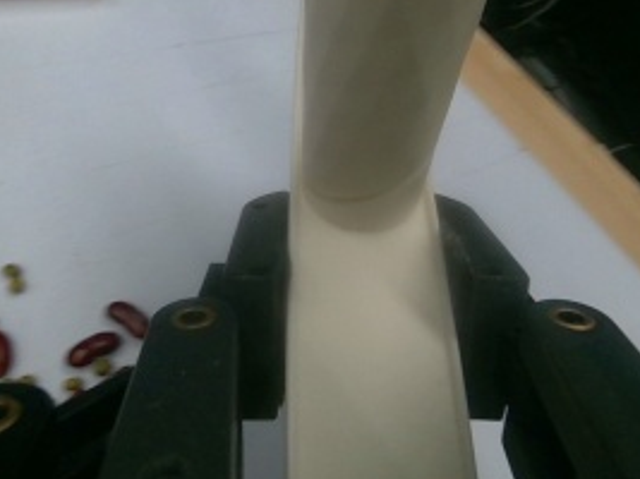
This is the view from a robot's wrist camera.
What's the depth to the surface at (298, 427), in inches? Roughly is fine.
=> 3 in
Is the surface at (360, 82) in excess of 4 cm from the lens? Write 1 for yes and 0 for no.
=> 1
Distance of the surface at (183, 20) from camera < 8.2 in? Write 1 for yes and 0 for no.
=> 0
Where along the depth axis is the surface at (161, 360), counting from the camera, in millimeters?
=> 65 mm
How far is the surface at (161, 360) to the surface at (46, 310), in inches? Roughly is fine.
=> 5 in
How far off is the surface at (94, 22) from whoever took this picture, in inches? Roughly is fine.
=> 9 in
